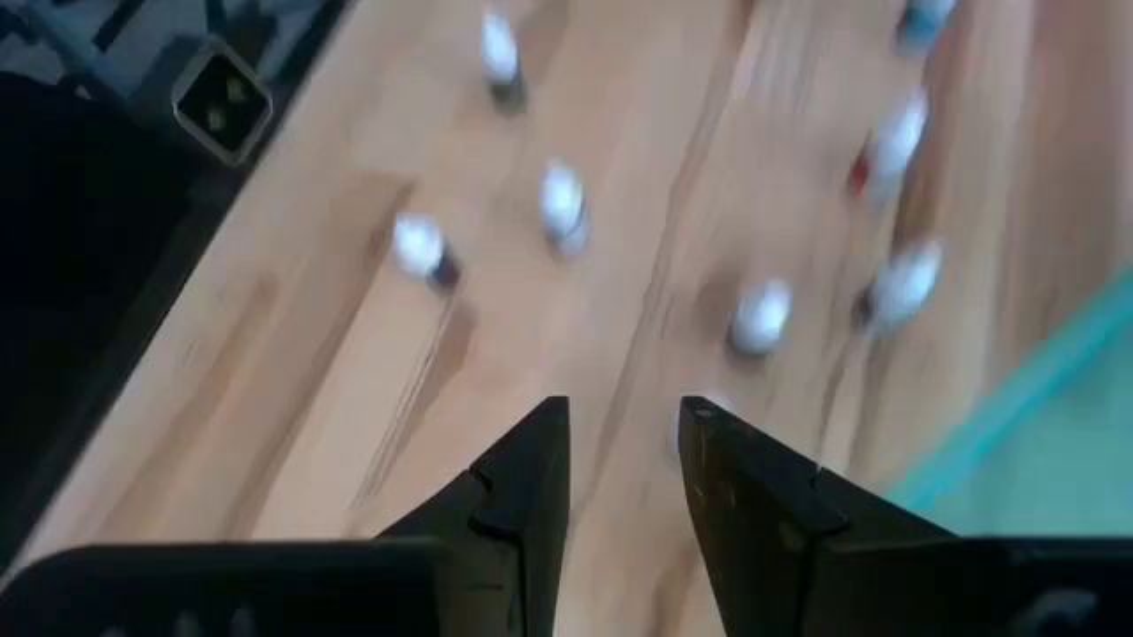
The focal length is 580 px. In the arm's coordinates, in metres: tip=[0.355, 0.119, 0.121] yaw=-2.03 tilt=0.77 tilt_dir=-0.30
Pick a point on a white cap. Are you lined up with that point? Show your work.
White cap: at (498, 41)
Spot straight below the gripper: (650, 493)
Offset right in the image ≈ -0.061 m
Offset up in the image ≈ 0.197 m
Image right, in the arm's axes = (cos(yaw), sin(yaw)) = (cos(-2.03), sin(-2.03)) = (-0.443, -0.896)
Image up, in the arm's axes = (-sin(yaw), cos(yaw)) = (0.896, -0.443)
Move = offset right * image right + offset up * image up = -0.061 * (-0.443, -0.896) + 0.197 * (0.896, -0.443) = (0.204, -0.033) m
Goal = tip + move = (0.355, 0.119) + (0.204, -0.033) = (0.559, 0.086) m
Length of the move = sqrt(0.204^2 + (-0.033)^2) = 0.207 m
Lined up (within 0.02 m)? 0.207 >= 0.02, so no
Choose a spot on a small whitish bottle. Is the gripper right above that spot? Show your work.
Small whitish bottle: at (762, 315)
Spot straight below the gripper: (650, 493)
Offset right in the image ≈ 0.043 m
Offset up in the image ≈ 0.056 m
Image right, in the arm's axes = (cos(yaw), sin(yaw)) = (cos(-2.03), sin(-2.03)) = (-0.443, -0.896)
Image up, in the arm's axes = (-sin(yaw), cos(yaw)) = (0.896, -0.443)
Move = offset right * image right + offset up * image up = 0.043 * (-0.443, -0.896) + 0.056 * (0.896, -0.443) = (0.031, -0.063) m
Goal = tip + move = (0.355, 0.119) + (0.031, -0.063) = (0.386, 0.056) m
Length of the move = sqrt(0.031^2 + (-0.063)^2) = 0.070 m
Lined up (within 0.02 m)? 0.070 >= 0.02, so no
